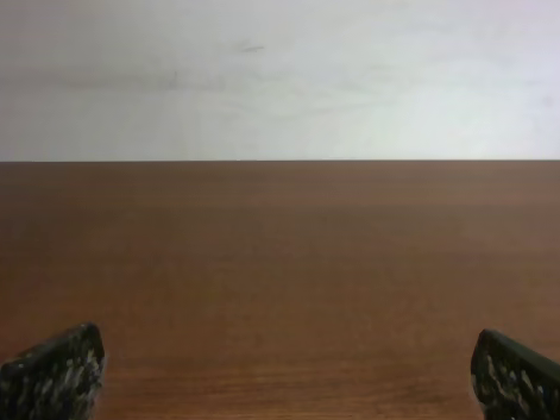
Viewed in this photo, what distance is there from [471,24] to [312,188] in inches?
12.50

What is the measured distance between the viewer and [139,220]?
47.5 centimetres

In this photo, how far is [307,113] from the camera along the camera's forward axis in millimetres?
590

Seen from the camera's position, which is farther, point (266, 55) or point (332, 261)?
point (266, 55)

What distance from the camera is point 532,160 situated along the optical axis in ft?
2.027

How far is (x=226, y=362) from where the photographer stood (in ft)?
0.965

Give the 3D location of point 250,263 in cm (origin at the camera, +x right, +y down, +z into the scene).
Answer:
(-3.0, 5.5, 39.8)

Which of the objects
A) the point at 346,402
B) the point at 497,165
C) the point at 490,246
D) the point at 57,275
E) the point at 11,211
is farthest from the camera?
the point at 497,165

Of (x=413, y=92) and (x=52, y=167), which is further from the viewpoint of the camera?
(x=52, y=167)

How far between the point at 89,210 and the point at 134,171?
11.7 cm

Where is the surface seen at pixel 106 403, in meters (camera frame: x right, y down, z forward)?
(-0.118, 0.132, 0.267)

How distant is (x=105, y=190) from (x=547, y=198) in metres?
0.605

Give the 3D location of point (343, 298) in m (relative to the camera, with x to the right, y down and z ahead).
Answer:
(0.058, 0.080, 0.351)

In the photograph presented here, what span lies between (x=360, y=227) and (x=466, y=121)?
289 mm

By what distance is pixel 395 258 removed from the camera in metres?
0.399

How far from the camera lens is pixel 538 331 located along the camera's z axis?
0.311m

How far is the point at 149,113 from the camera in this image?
595 millimetres

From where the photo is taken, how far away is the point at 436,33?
0.528 metres

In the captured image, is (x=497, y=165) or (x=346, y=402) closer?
(x=346, y=402)

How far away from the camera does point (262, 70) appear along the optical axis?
1.837 ft

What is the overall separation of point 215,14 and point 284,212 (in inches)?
11.23

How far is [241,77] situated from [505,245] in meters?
0.411

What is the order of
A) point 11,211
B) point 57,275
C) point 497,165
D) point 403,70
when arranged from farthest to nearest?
point 497,165 → point 403,70 → point 11,211 → point 57,275
